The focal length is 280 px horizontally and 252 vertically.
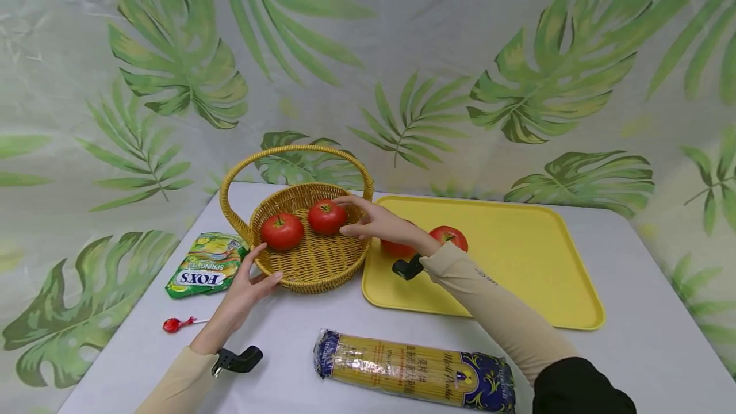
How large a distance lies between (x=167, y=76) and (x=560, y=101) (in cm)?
68.2

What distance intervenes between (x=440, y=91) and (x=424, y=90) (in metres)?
0.027

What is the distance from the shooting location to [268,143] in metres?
0.623

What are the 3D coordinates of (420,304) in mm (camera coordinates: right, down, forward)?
(105, 193, 506)

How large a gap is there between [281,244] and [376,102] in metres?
0.347

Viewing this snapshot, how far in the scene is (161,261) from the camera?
22.06 inches

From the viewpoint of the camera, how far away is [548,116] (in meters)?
0.482

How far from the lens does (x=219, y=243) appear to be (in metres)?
0.568

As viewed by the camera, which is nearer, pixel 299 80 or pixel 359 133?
pixel 299 80

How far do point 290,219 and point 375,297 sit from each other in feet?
0.765

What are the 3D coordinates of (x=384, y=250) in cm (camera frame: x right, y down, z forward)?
(4.7, 9.9, 59.4)

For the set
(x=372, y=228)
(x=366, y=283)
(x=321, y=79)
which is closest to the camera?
(x=372, y=228)

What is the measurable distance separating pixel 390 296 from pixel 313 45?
48.8 cm

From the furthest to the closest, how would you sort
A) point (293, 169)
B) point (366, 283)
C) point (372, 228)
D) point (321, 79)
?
1. point (293, 169)
2. point (366, 283)
3. point (321, 79)
4. point (372, 228)

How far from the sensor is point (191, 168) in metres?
0.607

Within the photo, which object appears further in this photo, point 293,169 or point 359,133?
point 293,169

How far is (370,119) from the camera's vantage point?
53.3cm

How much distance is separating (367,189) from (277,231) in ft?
0.653

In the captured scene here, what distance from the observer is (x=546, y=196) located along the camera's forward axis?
25.67 inches

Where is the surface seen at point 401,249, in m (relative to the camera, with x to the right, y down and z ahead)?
(0.083, 0.099, 0.600)

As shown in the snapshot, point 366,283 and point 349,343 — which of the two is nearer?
point 349,343

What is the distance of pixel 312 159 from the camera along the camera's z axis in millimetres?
638

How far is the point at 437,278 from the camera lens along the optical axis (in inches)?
15.09
